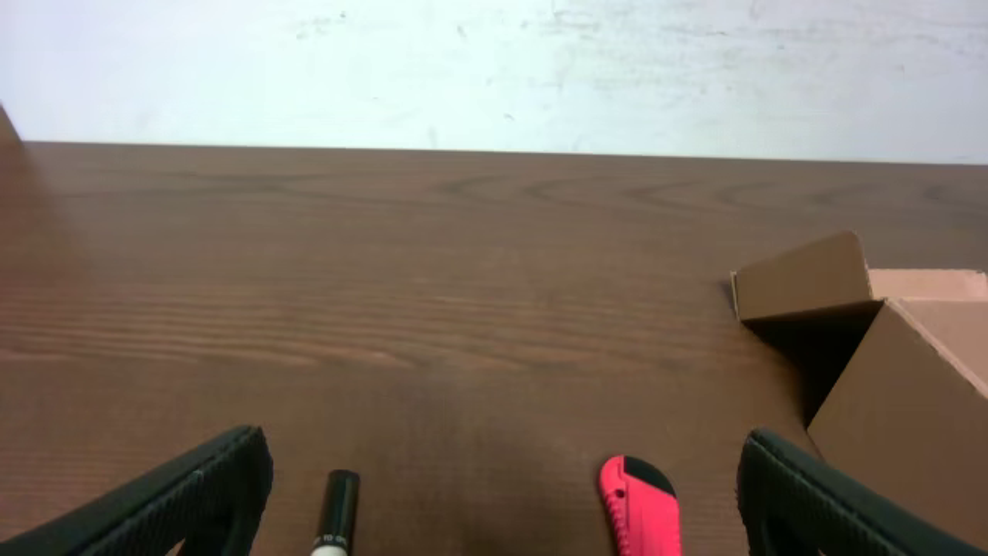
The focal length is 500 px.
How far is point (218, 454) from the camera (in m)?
0.083
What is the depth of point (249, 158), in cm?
56.0
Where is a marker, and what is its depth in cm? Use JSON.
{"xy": [337, 518], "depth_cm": 23.0}
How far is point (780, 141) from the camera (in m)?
0.574
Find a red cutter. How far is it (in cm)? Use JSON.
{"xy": [636, 487], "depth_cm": 24.4}
